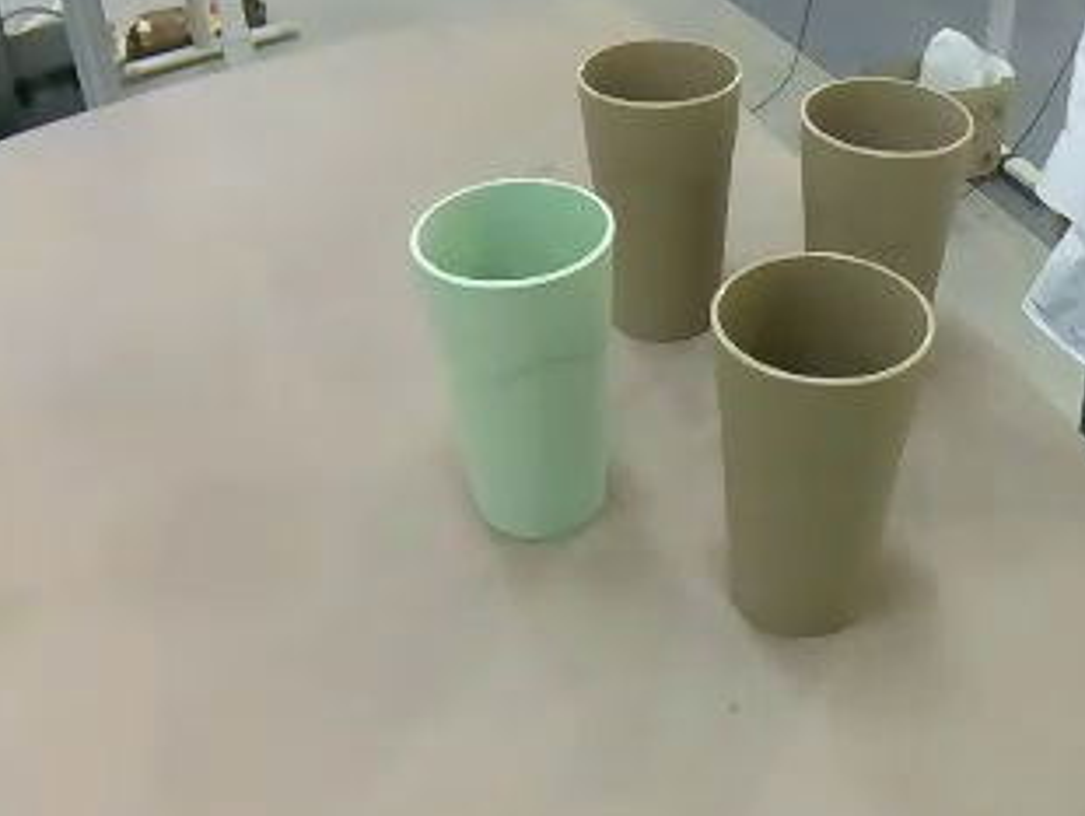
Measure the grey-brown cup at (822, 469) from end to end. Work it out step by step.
Physical size ≈ 16.8 cm
Endpoints: (822, 253), (822, 632)
Size in pixels = 632 − 253 = 379 px
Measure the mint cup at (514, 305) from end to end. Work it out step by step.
Physical size ≈ 17.1 cm
Endpoints: (514, 180), (514, 534)
Size in pixels = 534 − 180 = 354 px
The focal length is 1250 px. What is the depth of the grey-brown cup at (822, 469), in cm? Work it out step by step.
Depth = focal length × physical size ÷ size in pixels = 1250 × 16.8 ÷ 379 = 55.4 cm
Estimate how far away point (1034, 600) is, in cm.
58.7
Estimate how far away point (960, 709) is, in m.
0.544
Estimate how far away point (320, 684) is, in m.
0.562
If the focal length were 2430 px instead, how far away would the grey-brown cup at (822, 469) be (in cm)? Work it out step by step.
Depth = focal length × physical size ÷ size in pixels = 2430 × 16.8 ÷ 379 = 107.7 cm
